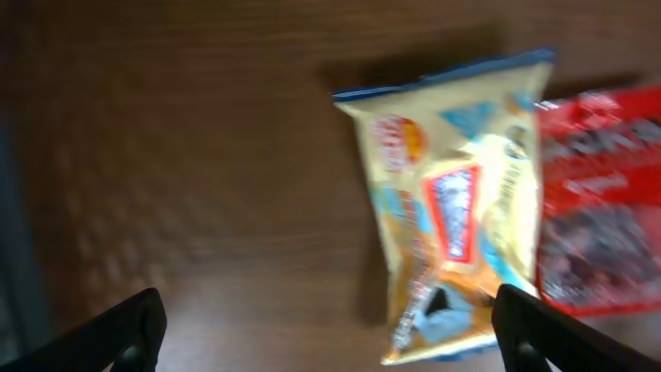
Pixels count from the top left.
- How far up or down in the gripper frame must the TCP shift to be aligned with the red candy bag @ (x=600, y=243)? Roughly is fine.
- down 0.06 m
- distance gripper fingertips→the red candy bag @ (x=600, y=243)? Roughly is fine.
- approximately 0.23 m
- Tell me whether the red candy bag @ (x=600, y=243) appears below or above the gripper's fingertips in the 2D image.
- above
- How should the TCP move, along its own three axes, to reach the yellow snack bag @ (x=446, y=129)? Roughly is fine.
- right 0.07 m, up 0.01 m and forward 0.13 m
